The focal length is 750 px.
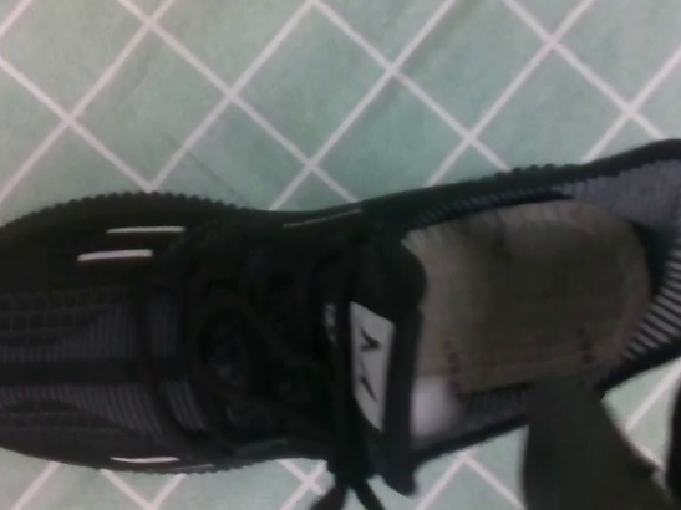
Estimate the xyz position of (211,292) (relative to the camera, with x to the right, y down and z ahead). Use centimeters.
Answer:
(-3.7, 1.1, 21.7)

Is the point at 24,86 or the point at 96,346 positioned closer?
the point at 96,346

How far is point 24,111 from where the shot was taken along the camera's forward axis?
28.6 centimetres

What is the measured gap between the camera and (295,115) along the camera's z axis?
0.287 metres

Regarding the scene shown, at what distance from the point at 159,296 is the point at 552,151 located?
0.158 meters

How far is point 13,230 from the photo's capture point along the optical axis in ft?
0.843

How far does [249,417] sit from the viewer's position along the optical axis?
21.5 cm

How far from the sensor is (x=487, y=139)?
28.8cm

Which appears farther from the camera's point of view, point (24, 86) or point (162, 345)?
point (24, 86)

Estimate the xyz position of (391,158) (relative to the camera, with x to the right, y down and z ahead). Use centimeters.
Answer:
(1.9, -3.7, 28.8)

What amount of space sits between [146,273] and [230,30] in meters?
0.107

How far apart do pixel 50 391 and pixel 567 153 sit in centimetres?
20.2

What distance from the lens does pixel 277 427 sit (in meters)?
0.213

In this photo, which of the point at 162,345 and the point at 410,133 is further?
the point at 410,133

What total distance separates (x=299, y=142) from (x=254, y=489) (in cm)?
13.5

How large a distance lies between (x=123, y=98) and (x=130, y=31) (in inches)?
0.99

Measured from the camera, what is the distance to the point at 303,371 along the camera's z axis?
0.681 ft

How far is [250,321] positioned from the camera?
0.210 metres

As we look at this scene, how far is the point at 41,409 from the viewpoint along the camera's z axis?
0.781 feet

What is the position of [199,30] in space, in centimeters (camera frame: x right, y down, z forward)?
(-5.3, -8.5, 28.6)

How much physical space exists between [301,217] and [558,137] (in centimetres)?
11.4
